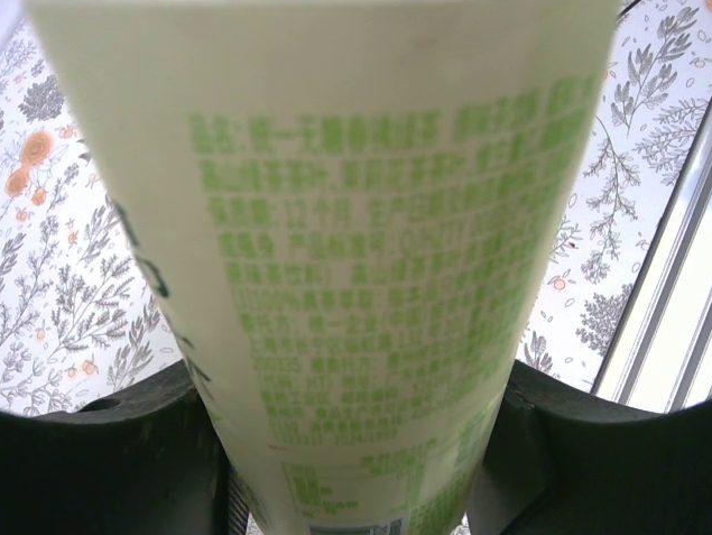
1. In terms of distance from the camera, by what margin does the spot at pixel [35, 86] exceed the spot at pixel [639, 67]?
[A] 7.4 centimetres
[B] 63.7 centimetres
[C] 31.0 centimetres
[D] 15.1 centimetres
[D]
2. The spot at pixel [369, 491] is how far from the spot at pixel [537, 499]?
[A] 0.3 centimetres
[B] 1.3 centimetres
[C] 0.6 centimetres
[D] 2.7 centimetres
[D]
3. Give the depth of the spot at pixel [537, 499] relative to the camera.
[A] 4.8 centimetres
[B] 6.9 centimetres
[B]
